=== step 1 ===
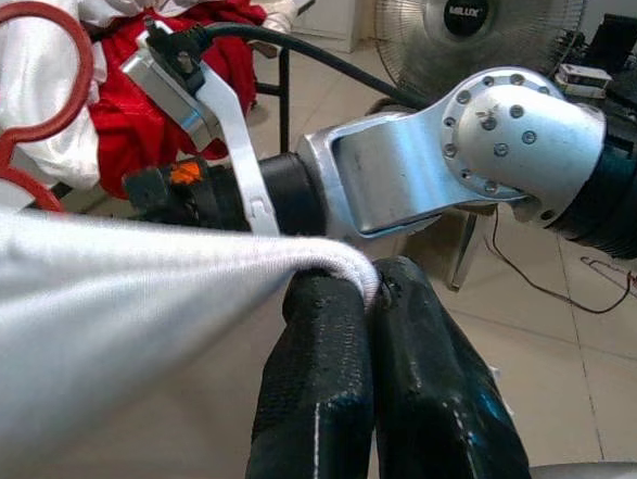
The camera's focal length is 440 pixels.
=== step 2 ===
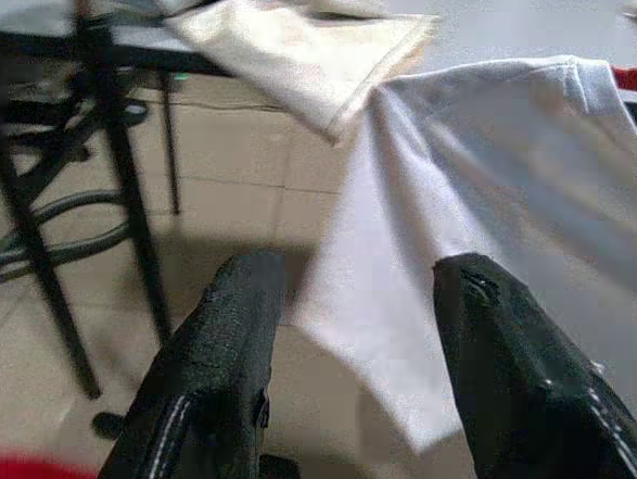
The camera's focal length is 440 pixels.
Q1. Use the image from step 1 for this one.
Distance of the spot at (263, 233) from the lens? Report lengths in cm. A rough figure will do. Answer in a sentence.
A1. The camera is separated from the spot at (263, 233) by 17 cm.

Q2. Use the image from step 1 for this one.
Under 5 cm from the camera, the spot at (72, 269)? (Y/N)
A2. N.

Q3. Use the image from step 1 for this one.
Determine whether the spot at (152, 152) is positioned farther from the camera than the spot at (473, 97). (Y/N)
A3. Y.

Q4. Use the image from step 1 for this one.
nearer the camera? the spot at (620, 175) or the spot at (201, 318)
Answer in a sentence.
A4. From the camera's viewpoint, the closer of the spot at (620, 175) and the spot at (201, 318) is the spot at (201, 318).

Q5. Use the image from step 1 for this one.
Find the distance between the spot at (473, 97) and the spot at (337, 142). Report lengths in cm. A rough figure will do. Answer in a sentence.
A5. The Euclidean distance from the spot at (473, 97) to the spot at (337, 142) measures 6 cm.

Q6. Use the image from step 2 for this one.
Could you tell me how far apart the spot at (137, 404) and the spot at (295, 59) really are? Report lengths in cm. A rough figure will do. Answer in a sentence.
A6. Measured point to point, the spot at (137, 404) and the spot at (295, 59) are 33 cm apart.

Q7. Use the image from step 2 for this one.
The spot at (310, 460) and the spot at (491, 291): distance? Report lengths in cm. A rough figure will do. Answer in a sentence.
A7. The distance from the spot at (310, 460) to the spot at (491, 291) is 84 cm.

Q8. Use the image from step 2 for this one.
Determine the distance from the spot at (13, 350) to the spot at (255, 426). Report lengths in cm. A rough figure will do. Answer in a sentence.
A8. The spot at (13, 350) and the spot at (255, 426) are 103 cm apart.

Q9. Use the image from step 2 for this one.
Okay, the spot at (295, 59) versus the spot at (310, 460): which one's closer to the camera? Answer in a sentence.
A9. Depth-wise, of the spot at (295, 59) and the spot at (310, 460), the nearer is the spot at (295, 59).

